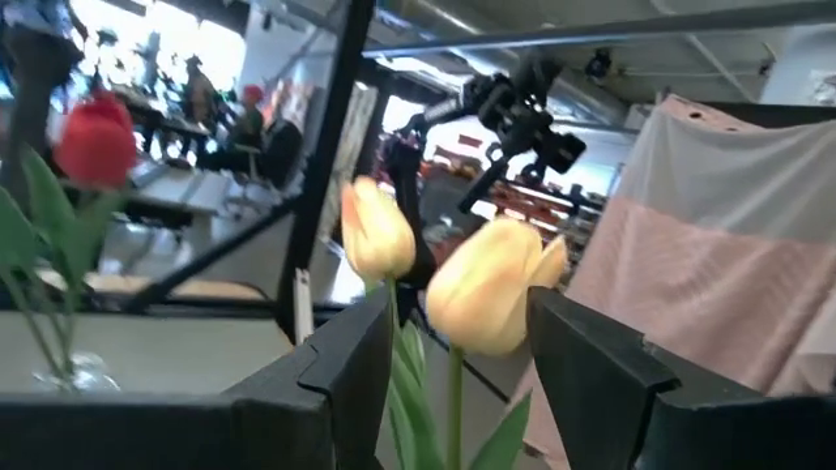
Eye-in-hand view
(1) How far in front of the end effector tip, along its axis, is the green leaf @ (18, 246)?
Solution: About 0.152 meters.
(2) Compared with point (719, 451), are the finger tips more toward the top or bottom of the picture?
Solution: Top.
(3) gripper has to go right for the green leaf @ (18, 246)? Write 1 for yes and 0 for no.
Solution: 0
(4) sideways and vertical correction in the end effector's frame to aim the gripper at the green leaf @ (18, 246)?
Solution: Left 0.267 meters, down 0.040 meters.
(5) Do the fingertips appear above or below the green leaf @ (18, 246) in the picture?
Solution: Below.
